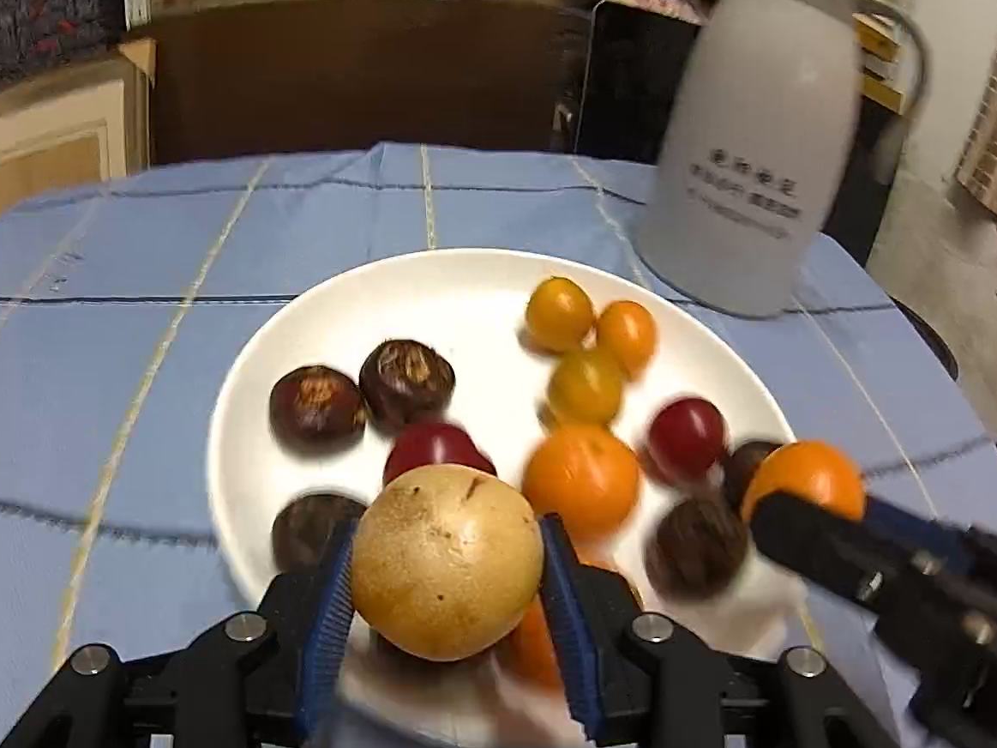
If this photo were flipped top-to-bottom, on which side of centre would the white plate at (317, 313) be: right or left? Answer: Left
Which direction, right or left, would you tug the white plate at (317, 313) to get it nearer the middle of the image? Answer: Right
